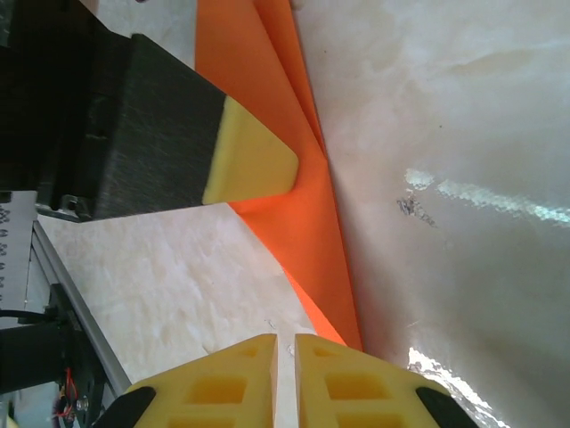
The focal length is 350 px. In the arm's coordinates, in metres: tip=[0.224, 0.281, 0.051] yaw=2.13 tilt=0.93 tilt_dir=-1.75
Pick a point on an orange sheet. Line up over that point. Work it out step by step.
Orange sheet: at (248, 51)
Spot straight below the gripper: (374, 327)
Gap right in the picture ≈ -0.049 m
Gap up in the picture ≈ 0.119 m
Picture right, in the arm's axes = (cos(yaw), sin(yaw)) = (cos(2.13), sin(2.13)) = (-0.531, 0.848)
Picture up, in the arm's axes = (-sin(yaw), cos(yaw)) = (-0.848, -0.531)
Move = gap right × picture right + gap up × picture up = -0.049 × (-0.531, 0.848) + 0.119 × (-0.848, -0.531) = (-0.075, -0.105) m
Target = tip + move = (0.224, 0.281) + (-0.075, -0.105) = (0.149, 0.176) m
Length of the move = √((-0.075)² + (-0.105)²) = 0.129 m
Lined up before moving (within 0.02 m)? 0.129 ≥ 0.02, so no
